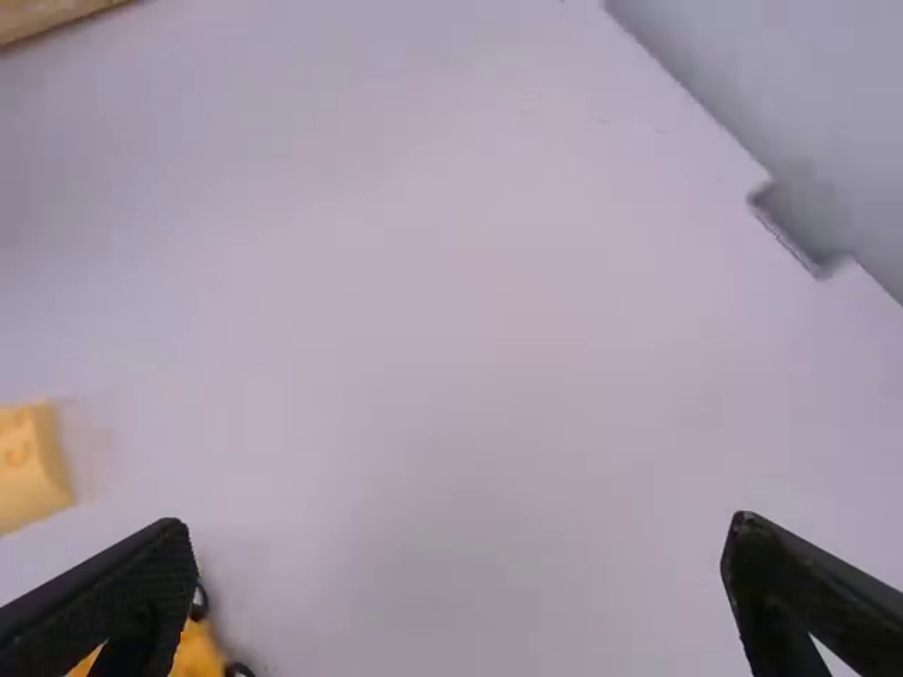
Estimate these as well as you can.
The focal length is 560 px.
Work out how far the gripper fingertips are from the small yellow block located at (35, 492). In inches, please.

8.7 inches

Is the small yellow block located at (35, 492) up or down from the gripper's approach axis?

down

